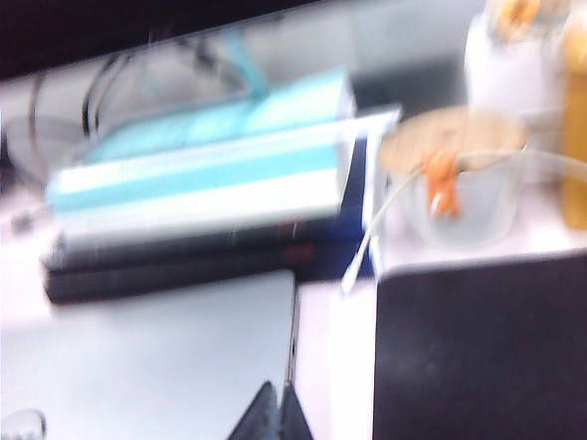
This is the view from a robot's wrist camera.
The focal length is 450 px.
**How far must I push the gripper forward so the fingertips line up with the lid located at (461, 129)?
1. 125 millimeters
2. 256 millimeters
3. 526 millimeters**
2.

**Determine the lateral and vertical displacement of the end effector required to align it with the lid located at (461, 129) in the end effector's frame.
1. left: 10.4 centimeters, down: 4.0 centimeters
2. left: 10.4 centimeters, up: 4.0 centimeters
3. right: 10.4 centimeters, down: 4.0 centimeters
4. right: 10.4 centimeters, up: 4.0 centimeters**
3.

